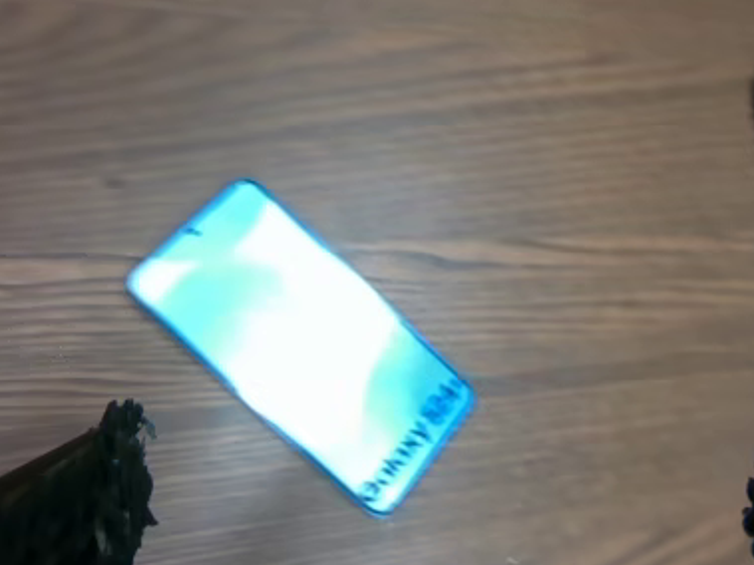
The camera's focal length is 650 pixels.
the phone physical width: 7.6 centimeters
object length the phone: 15.8 centimeters
